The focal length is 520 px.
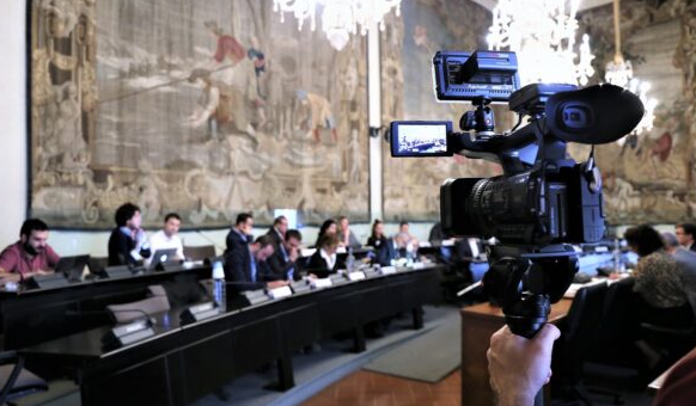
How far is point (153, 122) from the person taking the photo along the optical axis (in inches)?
259

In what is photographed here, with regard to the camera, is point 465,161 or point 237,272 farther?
point 465,161

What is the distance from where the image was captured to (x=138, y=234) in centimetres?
556

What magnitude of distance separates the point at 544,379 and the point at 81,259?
472 centimetres

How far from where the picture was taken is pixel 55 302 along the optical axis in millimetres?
4046

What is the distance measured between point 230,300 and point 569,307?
7.73 feet

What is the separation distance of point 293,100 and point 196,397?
249 inches

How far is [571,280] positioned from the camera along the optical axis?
3.56 ft

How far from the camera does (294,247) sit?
6.01 meters

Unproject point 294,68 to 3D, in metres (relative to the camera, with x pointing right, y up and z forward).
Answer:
(-0.89, 2.24, 8.64)

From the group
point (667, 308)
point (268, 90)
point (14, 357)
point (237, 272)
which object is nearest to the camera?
point (14, 357)

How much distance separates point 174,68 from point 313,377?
181 inches

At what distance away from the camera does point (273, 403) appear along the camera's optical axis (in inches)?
143

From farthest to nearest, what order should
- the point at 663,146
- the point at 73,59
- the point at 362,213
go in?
the point at 663,146
the point at 362,213
the point at 73,59

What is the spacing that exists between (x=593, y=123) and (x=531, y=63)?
549 cm

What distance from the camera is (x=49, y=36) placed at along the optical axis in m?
5.54

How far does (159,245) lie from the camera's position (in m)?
5.84

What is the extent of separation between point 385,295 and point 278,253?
124 cm

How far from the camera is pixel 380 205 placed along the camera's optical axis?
10472 millimetres

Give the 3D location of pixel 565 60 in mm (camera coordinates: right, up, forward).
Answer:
(2606, 1716, 6251)

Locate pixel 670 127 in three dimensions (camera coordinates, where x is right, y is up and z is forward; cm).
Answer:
(744, 175, 1202)

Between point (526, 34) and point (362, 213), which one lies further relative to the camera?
point (362, 213)
